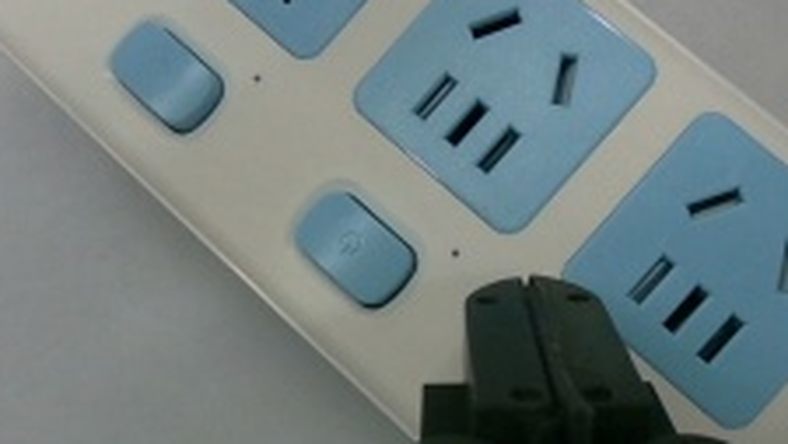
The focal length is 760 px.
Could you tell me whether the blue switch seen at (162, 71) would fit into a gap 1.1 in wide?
yes
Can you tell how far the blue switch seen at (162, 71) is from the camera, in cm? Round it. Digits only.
12
